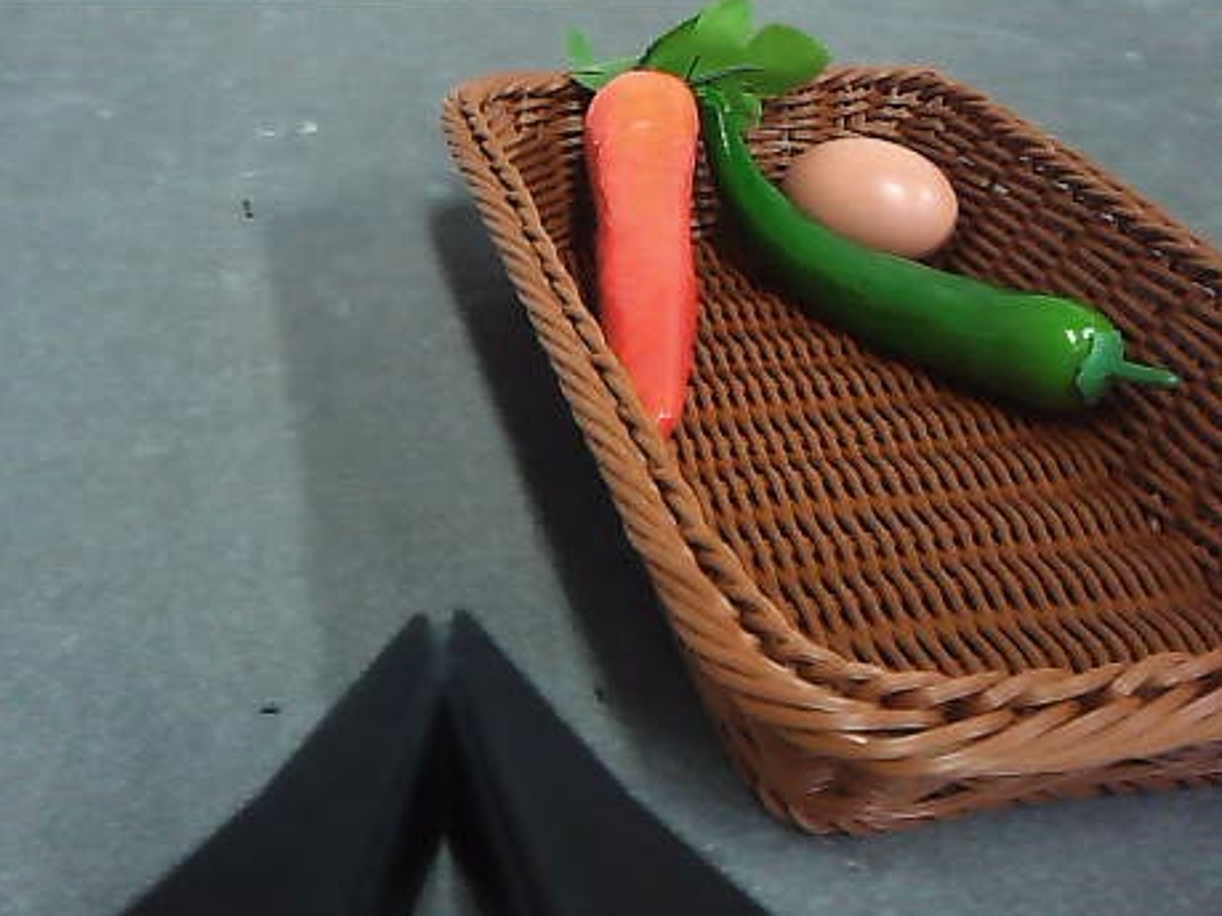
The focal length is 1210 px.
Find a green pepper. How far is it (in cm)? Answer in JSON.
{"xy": [1042, 352], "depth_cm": 33.4}
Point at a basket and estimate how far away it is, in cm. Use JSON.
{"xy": [946, 605], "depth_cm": 29.0}
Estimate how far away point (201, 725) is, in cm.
26.8
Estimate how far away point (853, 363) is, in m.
0.376
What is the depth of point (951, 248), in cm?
42.5
